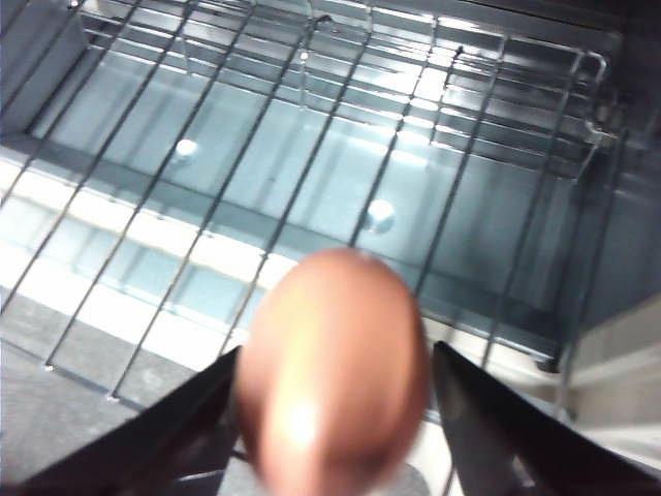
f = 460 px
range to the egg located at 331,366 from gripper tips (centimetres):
3.7
